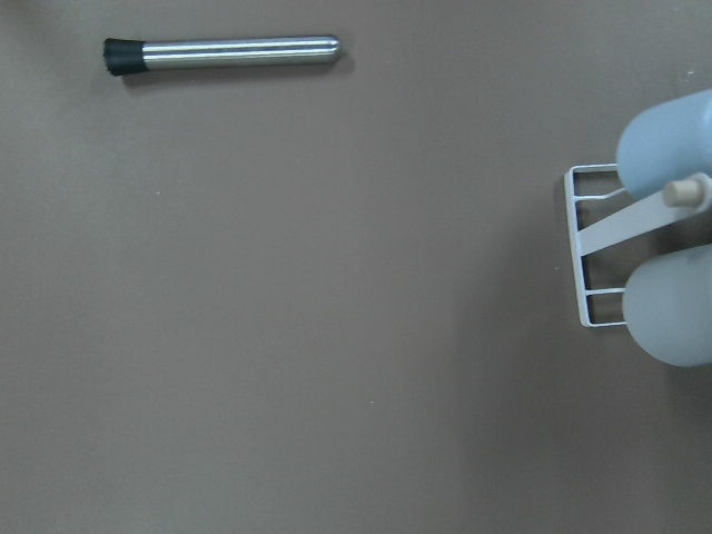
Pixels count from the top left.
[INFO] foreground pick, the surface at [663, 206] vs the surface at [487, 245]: The surface at [663, 206].
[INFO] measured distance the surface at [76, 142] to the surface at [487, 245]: 37.5 centimetres.
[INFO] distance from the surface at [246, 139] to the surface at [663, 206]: 32.7 centimetres.
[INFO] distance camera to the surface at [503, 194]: 43.7 centimetres.
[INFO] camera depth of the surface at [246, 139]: 45.6 centimetres.
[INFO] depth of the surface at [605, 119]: 44.1 centimetres.
